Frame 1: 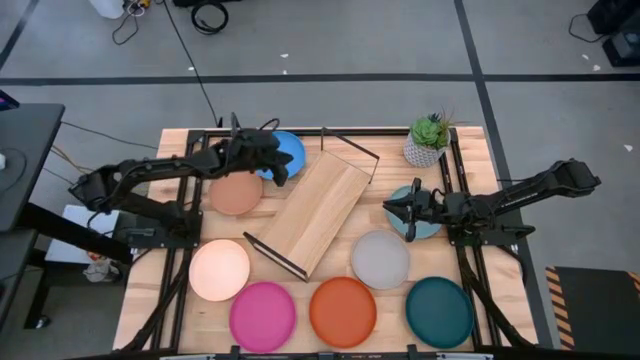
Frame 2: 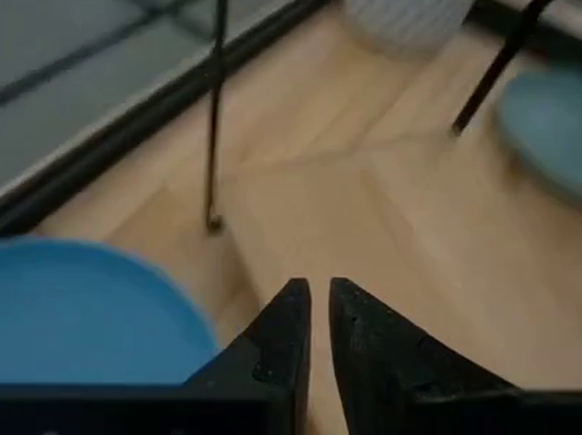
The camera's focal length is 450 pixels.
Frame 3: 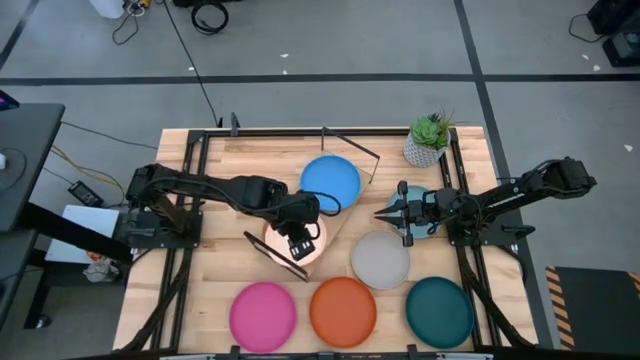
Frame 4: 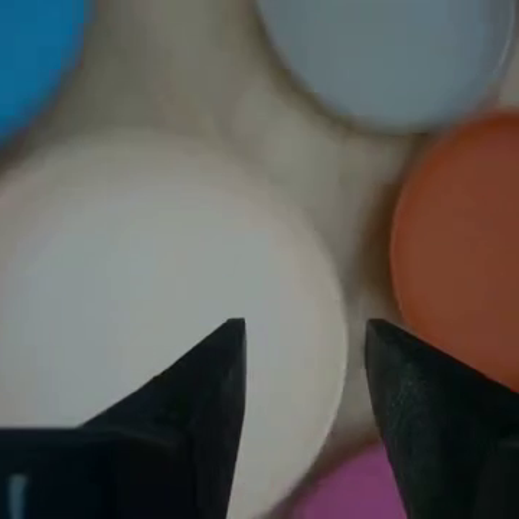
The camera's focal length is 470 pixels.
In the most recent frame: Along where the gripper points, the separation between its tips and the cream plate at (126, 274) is 0.134 m.
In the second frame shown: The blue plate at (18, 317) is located 0.211 m from the end effector's fingertips.
